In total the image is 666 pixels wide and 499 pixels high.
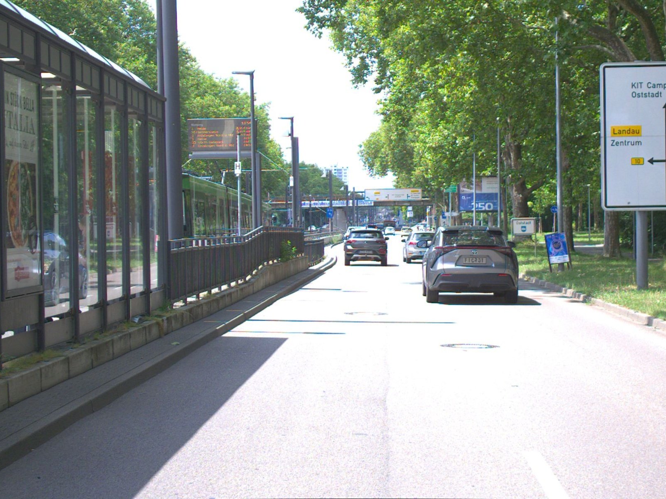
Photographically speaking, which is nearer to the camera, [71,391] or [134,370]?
[71,391]

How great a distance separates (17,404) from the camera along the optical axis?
10.5m

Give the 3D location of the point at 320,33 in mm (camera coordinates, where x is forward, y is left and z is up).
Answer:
(39995, 341, 6039)

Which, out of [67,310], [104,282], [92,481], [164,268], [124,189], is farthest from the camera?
[164,268]

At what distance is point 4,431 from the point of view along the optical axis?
9.60 metres

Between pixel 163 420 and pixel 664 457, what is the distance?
383cm

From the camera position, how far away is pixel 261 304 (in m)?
25.7

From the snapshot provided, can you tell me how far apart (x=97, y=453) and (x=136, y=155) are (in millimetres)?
7462

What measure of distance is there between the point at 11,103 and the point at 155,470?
3596mm

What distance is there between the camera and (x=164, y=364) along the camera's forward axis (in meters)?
14.2

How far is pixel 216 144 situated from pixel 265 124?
1.56 meters

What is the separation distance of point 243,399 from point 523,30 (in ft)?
112

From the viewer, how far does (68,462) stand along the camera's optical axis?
9.06 meters

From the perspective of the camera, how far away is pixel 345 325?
22.0m

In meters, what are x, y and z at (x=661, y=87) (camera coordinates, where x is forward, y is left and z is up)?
(30.90, -7.15, 3.49)

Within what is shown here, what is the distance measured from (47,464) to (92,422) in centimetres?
175

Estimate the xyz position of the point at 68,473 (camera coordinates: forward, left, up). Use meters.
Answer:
(8.70, 1.61, -1.35)

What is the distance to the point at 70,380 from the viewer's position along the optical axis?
12.2 metres

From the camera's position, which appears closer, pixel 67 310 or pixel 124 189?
pixel 67 310

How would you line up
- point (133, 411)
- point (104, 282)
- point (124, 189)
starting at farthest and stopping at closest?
point (124, 189), point (104, 282), point (133, 411)

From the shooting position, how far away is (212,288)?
22.2 metres

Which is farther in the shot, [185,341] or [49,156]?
[185,341]

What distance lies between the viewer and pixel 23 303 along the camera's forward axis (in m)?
11.4
